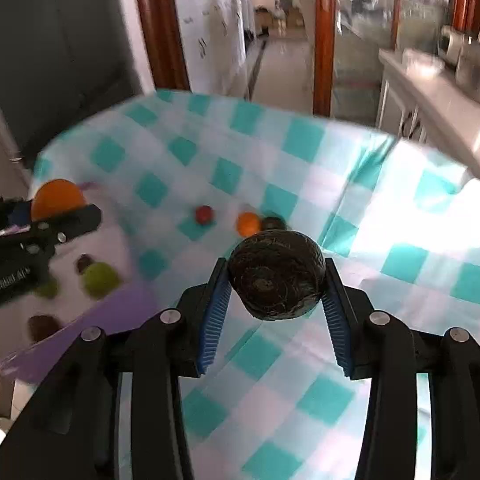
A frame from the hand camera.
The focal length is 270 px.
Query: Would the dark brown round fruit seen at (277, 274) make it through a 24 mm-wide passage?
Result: No.
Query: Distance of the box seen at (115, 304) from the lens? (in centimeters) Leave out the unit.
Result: 25.6
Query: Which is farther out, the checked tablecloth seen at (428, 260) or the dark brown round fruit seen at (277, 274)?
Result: checked tablecloth
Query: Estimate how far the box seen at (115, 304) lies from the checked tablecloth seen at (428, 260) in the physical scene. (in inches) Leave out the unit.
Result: 16.1
